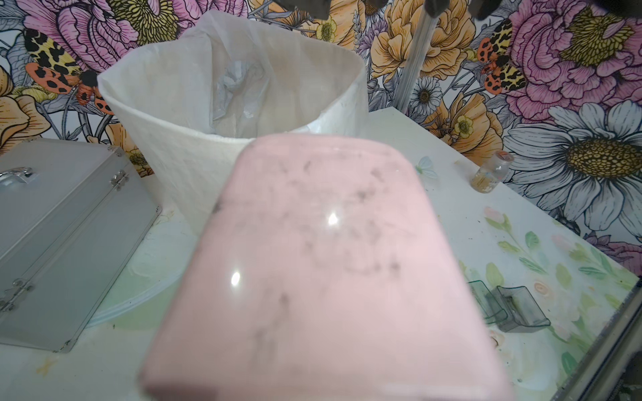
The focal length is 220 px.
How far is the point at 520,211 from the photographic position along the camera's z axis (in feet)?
1.761

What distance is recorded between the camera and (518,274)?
1.427 ft

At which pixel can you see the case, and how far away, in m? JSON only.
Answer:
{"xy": [66, 216], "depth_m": 0.306}

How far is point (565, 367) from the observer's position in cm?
34.2

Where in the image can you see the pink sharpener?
[323,264]

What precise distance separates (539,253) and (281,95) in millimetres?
592

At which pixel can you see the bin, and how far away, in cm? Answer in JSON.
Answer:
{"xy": [194, 114], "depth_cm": 32.6}

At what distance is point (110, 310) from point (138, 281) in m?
0.049

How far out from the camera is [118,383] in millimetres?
306

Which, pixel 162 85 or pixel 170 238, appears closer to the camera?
pixel 162 85

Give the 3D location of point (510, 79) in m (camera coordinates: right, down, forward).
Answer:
(0.492, -0.270, 0.564)

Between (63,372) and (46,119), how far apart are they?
0.402m

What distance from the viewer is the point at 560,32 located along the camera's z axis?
1.542 feet

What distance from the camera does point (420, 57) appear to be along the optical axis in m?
0.743

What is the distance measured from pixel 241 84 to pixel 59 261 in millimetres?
338

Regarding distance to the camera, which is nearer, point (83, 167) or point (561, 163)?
point (83, 167)

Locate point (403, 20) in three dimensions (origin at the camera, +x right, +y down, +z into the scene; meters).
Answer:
(0.262, -0.474, 0.658)

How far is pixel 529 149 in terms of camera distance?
1.891 feet

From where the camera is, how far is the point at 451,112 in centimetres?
71.9
